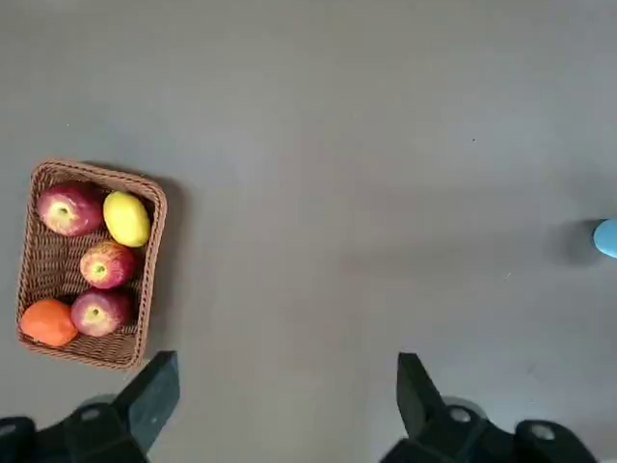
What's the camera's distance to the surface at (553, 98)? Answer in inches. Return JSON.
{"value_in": 22}

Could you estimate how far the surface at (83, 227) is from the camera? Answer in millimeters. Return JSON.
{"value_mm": 526}

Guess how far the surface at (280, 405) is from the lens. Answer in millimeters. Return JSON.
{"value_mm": 642}

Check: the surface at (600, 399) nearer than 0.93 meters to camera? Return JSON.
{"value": true}

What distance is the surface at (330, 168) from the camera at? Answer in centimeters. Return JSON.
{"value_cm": 58}

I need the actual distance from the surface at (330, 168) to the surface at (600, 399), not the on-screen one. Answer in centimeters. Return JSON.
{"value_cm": 60}

